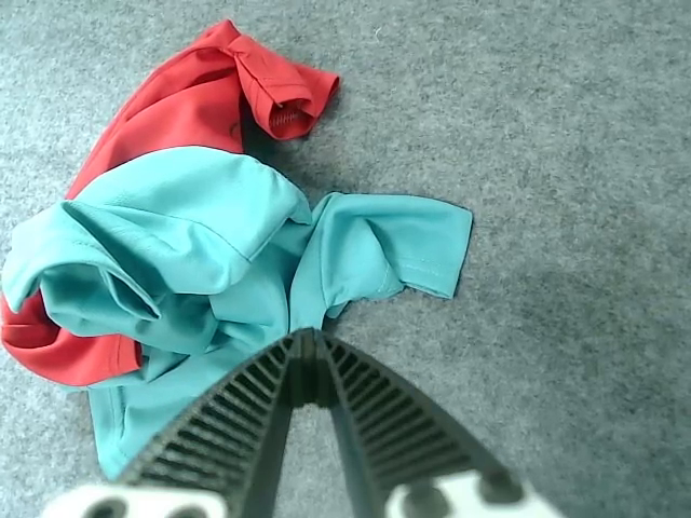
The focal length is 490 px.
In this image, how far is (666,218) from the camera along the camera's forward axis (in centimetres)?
27.7

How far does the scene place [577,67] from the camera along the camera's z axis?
1.033 feet

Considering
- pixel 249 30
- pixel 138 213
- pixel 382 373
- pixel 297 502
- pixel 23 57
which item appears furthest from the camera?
pixel 23 57

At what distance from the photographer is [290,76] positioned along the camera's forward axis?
296 millimetres

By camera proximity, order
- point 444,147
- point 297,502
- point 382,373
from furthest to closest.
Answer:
point 444,147
point 297,502
point 382,373

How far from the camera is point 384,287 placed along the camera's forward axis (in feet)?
0.89

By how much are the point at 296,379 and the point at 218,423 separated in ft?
0.09

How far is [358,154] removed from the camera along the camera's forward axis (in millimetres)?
326

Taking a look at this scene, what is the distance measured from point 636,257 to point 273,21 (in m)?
0.30

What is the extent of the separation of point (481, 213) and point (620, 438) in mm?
142

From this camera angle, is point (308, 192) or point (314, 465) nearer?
point (314, 465)

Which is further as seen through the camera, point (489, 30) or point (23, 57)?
point (23, 57)

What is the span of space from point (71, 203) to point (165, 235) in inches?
1.66

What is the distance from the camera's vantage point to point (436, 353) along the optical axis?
27.9 centimetres

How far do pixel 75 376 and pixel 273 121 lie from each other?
0.19m

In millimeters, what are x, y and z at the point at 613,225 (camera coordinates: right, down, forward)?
(155, -20, 281)

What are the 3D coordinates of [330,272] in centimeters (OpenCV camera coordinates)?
(-0.7, 0.7, 27.0)

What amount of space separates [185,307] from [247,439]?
0.646 ft

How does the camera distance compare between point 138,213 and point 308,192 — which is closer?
point 138,213

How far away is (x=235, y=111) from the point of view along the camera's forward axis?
0.965 ft

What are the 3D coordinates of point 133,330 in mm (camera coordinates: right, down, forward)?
(-107, 36, 248)

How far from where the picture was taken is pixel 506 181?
301 millimetres

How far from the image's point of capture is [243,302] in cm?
27.6
